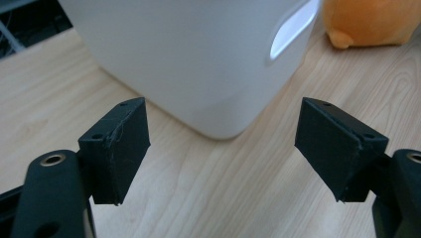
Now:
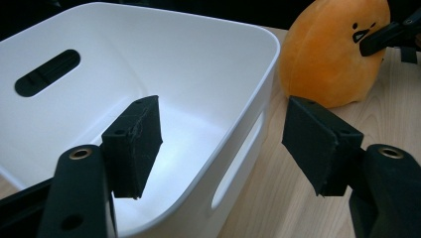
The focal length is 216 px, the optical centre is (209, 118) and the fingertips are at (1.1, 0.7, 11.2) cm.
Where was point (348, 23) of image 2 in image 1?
out of view
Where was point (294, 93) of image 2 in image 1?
[337, 24]
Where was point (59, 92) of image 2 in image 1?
out of view
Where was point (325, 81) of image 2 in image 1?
[373, 6]
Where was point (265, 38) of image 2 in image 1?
out of view
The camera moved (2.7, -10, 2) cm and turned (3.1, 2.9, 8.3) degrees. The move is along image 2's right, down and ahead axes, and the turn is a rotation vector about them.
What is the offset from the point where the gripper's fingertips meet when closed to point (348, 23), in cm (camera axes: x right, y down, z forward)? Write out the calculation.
Match in image 1: out of view, so can't triangulate
Estimated depth ≈ 22.9 cm
Right of the camera ≈ 14.9 cm
Down from the camera ≈ -10.3 cm
From the fingertips = (right, down, depth) - fingertips = (14.9, -10.3, 22.9) - (1.1, 0.7, 11.2) = (13.8, -11.0, 11.7) cm
Between the fingers? no
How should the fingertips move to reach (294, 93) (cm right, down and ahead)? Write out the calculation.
Match in image 1: (337, 24)
Lens distortion: small
Without the rotation = (337, 24) rotated by (-3.1, -2.9, -8.3) degrees = (307, 24)
Shift in y = 24 - 93 = -69 px
Pixels from centre = 24 - 118 = -94 px
Depth = (focal length * move down - pixels from centre * move ahead) / shift = (216 * (-10) - (-94) * 2) / (-69) = (-2160 - (-188)) / (-69) = -1972 / (-69) = 28.6 cm
Right of the camera = (x - centre x) * depth / focal length = (294 - 209) * 28.6 / 216 = 11.3 cm
Down from the camera = (y - centre y) * depth / focal length = (93 - 118) * 28.6 / 216 = -3.3 cm
From the fingertips = (right, down, depth) - fingertips = (11.3, -3.3, 28.6) - (1.1, 0.7, 11.2) = (10.2, -4.0, 17.4) cm
Between the fingers? no
